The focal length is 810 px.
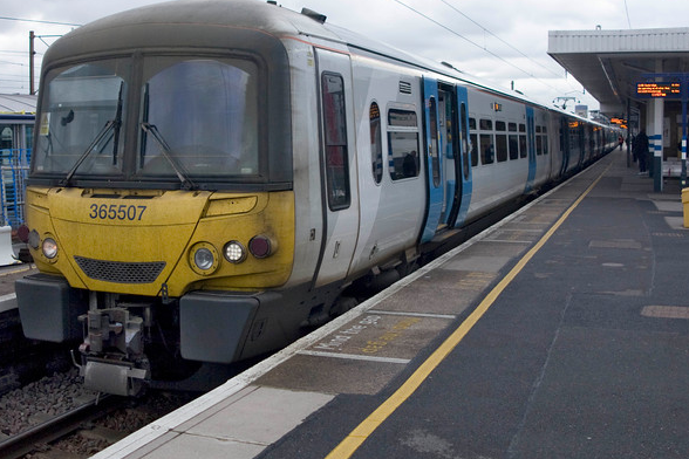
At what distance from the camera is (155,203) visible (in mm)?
5910

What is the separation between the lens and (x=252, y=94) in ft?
19.8

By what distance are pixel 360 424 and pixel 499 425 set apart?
2.78 feet

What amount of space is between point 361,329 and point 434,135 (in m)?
3.97

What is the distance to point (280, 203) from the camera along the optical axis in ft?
19.5

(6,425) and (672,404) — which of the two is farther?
(6,425)

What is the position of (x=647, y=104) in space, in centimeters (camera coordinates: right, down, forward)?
(1260, -522, 3427)

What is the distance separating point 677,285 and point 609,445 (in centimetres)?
523

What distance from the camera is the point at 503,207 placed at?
735 inches

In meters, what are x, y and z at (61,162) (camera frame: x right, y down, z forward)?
(-2.38, -0.57, 6.65)

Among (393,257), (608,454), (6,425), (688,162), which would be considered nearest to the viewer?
(608,454)

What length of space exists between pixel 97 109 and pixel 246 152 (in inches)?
56.0

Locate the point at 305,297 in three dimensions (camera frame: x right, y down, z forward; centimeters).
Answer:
(-33, 56, 667)

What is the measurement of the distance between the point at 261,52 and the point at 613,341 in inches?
149

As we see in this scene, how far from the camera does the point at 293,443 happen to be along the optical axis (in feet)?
15.4

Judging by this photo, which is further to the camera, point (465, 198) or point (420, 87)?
point (465, 198)

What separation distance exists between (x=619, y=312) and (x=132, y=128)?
16.3ft

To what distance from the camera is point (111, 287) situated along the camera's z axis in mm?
6194

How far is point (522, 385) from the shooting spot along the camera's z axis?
5.77 m

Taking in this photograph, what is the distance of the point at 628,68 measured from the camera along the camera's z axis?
96.6 ft

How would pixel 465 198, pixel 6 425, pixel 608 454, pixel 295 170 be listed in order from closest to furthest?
pixel 608 454 → pixel 295 170 → pixel 6 425 → pixel 465 198

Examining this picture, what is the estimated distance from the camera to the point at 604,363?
6331 millimetres
